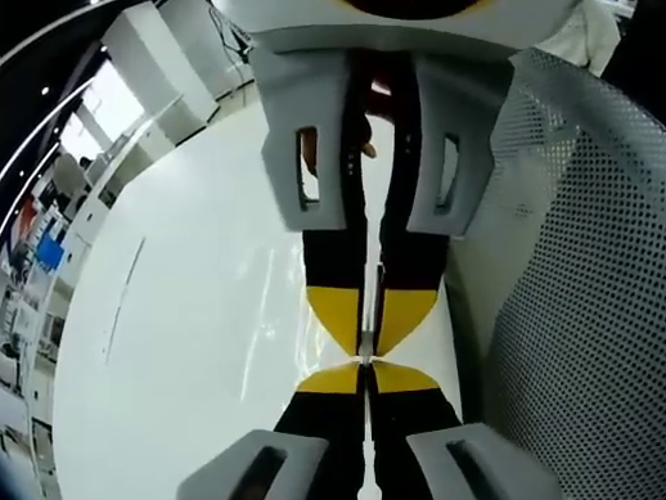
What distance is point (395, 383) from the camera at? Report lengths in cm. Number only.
8.8

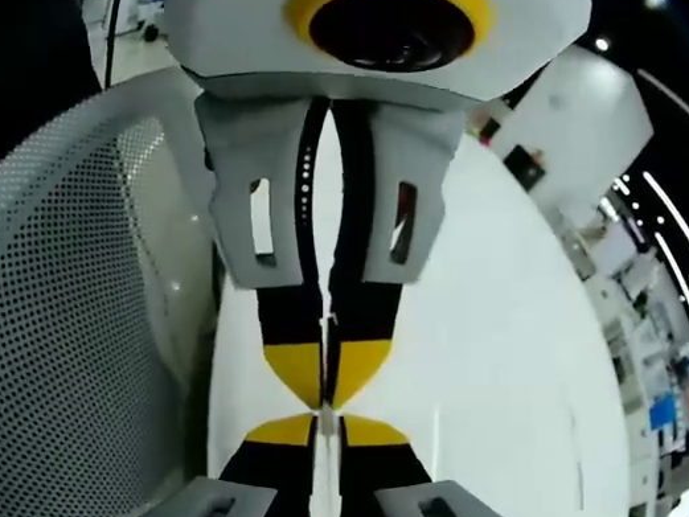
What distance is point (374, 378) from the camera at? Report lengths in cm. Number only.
22.9

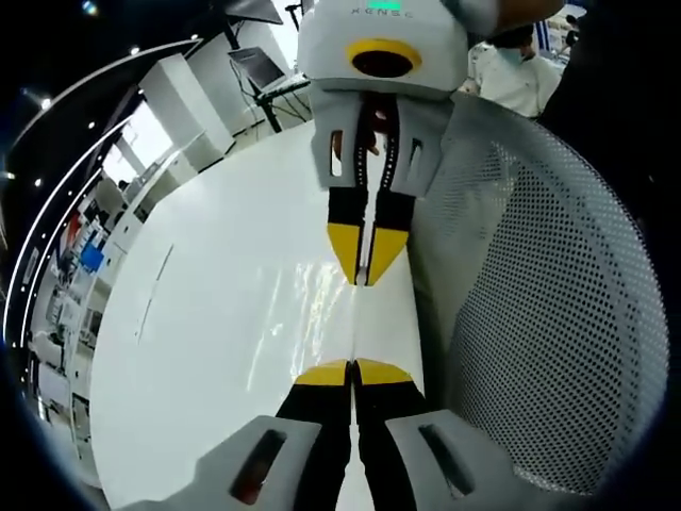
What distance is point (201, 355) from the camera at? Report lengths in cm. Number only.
25.6

